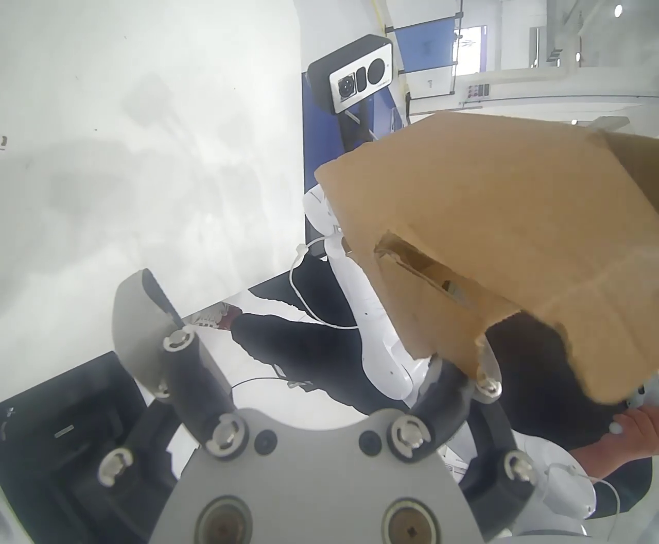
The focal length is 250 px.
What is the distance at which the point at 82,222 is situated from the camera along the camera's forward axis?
229 millimetres

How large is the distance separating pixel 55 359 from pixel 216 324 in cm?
99.6

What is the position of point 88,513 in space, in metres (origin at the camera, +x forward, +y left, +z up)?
(0.487, 0.533, -0.554)

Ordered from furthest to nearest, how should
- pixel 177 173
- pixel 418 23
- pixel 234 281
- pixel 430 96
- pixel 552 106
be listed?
pixel 430 96, pixel 552 106, pixel 418 23, pixel 234 281, pixel 177 173

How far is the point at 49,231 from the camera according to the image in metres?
0.206

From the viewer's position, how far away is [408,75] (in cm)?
452.2

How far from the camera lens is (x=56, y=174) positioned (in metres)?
0.205

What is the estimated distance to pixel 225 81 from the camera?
36.9cm

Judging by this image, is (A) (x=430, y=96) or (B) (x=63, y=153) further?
(A) (x=430, y=96)

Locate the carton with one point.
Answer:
(514, 232)

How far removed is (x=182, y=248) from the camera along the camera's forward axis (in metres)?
0.334

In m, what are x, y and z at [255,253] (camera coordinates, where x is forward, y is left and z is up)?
(0.478, 0.125, 0.036)

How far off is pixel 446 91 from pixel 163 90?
634.5 centimetres

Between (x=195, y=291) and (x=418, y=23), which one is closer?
(x=195, y=291)

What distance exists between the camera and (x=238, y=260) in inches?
17.24

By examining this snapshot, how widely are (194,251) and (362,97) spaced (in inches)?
11.35

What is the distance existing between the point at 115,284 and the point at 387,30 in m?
5.049

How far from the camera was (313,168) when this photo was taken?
2.194 ft
